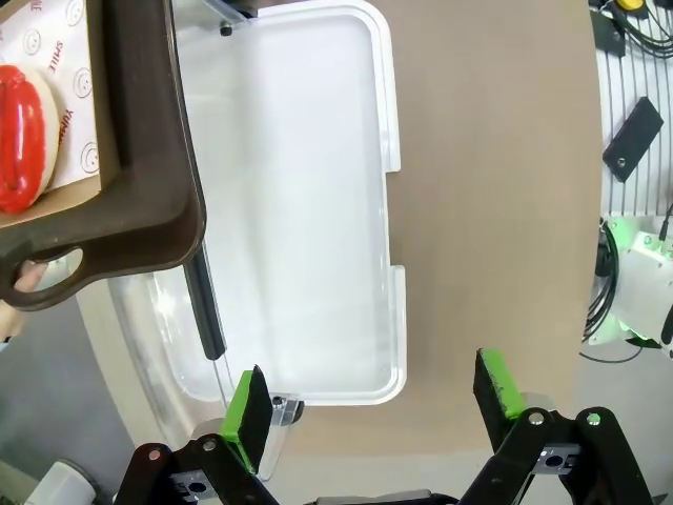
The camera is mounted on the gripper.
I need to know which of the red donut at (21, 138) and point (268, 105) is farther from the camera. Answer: Point (268, 105) is farther.
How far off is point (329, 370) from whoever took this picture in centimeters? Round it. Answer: About 45 centimetres from the camera.
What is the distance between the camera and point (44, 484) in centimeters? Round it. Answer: Close to 177 centimetres.
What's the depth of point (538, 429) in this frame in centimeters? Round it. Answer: 8 centimetres or so.
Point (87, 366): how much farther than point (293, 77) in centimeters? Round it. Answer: I'd say 132 centimetres.
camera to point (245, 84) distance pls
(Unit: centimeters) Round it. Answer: Depth: 36 centimetres.
